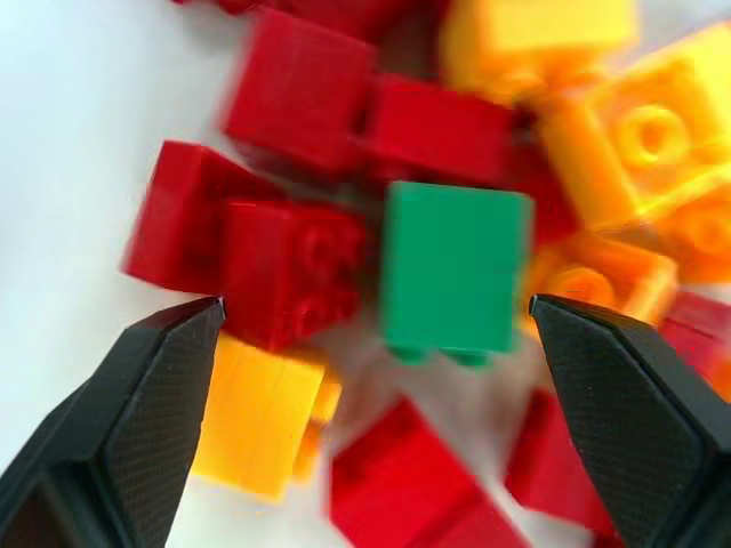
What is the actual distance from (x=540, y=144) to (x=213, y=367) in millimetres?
90

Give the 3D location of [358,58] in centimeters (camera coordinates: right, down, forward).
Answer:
(0.0, -4.6, 9.5)

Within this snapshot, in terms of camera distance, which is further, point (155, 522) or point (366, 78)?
point (366, 78)

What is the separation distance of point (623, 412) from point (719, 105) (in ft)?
0.222

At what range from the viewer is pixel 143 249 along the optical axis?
0.320 ft

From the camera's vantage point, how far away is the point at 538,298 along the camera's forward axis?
0.092 metres

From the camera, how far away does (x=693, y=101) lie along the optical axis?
92 mm

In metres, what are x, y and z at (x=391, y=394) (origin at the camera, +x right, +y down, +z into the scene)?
(0.009, 0.033, 0.122)

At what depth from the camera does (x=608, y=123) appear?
3.75 inches

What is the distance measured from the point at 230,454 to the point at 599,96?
112 mm

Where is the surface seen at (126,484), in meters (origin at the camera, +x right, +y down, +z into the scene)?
(-0.032, 0.029, 0.061)

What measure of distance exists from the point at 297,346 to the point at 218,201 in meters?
0.040

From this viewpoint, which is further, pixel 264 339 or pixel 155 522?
pixel 264 339

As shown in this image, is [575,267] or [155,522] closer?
[155,522]

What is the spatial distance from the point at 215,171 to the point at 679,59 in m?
0.100

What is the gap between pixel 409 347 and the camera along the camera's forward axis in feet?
0.324

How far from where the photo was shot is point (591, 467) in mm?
81

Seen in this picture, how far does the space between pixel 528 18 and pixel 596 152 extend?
0.102 feet

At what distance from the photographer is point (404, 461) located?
0.106 m

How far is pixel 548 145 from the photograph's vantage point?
105 mm

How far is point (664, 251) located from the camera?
11.5 centimetres
